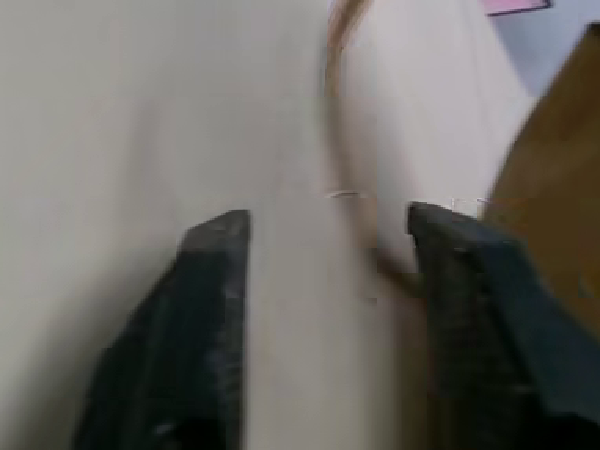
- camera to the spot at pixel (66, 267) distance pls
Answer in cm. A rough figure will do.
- Roughly 10 centimetres.
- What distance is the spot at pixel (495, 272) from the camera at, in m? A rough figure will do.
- It's roughly 0.07 metres from the lens.
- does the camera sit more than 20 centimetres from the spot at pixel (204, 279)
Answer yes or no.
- No.
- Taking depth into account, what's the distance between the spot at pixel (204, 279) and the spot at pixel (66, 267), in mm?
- Around 36 millimetres, point to point.
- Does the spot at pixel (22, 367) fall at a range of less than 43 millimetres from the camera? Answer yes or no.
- No.
